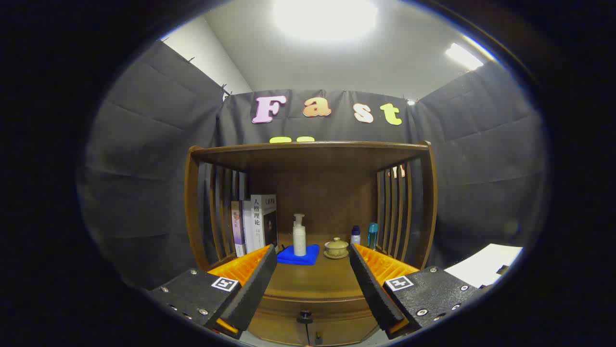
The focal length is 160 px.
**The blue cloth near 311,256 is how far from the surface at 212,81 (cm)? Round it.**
165

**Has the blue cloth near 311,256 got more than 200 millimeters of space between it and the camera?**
yes

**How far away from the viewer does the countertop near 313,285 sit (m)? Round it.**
0.32

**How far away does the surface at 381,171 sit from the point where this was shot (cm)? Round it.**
56

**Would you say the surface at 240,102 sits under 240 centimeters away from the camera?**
yes

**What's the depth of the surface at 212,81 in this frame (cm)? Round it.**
91

